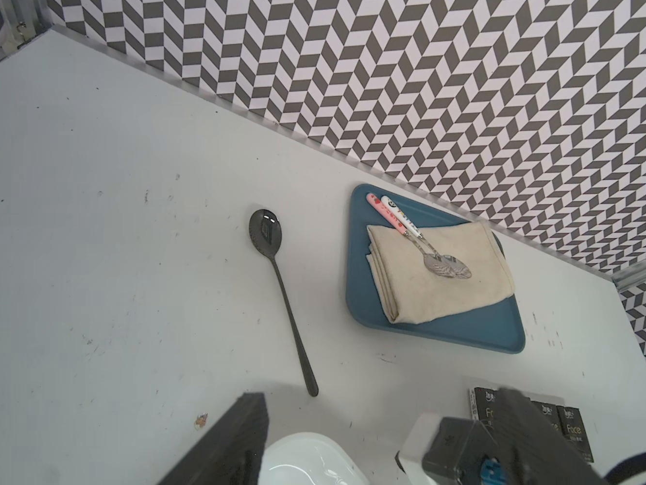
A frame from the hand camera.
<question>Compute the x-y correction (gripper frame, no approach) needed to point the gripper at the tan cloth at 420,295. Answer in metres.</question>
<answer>Right by 0.085 metres, down by 0.217 metres.</answer>
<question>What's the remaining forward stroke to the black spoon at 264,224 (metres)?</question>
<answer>0.295 metres.</answer>
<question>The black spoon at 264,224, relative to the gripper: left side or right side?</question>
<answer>Left.</answer>
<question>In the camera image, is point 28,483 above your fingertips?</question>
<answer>No.</answer>
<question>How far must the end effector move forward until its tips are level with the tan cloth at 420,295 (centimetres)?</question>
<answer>28.8 centimetres.</answer>
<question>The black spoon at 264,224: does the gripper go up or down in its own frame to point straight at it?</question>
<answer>Down.</answer>
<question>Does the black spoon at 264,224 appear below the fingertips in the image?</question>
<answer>No.</answer>
